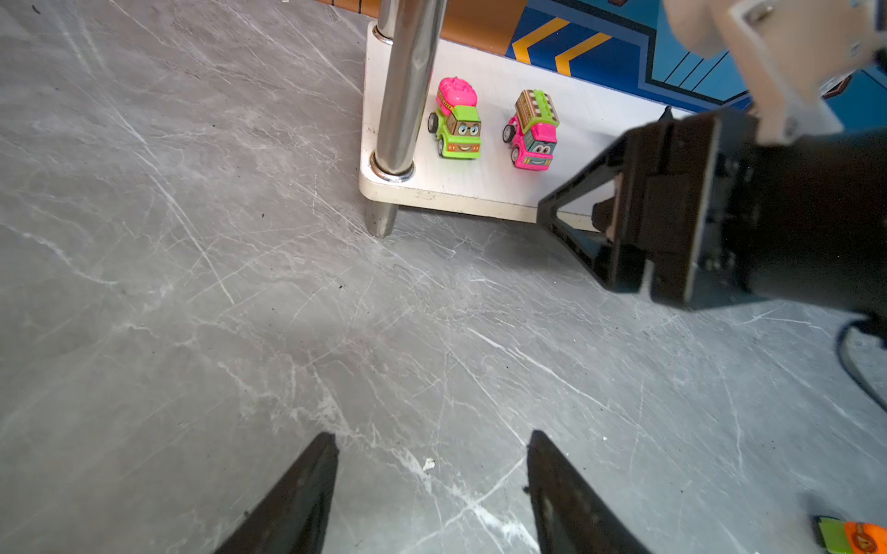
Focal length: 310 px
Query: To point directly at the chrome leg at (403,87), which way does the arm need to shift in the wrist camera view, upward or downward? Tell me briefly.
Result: Go up to aim at the chrome leg at (403,87).
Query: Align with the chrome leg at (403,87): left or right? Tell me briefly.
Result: The answer is left.
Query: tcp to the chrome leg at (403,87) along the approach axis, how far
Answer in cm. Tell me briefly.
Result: Approx. 12.2cm.
